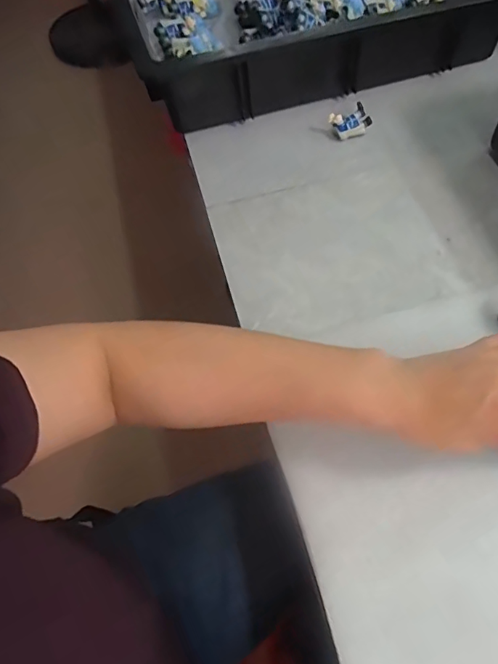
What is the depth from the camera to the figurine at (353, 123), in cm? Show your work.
Edge pixels: (333, 134), (370, 116)
Real size across the view ≈ 4.5 cm
Apparent size = √((370 − 333)² + (134 − 116)²) = 41 px
Focal length ≈ 490 px
Depth = focal length × real size ÷ apparent size = 490 × 4.5 ÷ 41 = 53.8 cm
